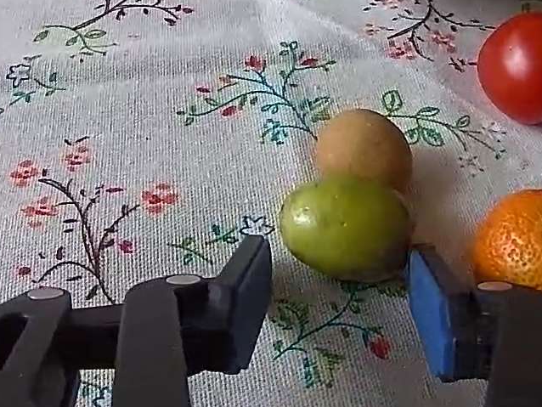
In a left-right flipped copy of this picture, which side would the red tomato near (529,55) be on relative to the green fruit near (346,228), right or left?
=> left
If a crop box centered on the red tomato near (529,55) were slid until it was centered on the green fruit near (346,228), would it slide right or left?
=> left
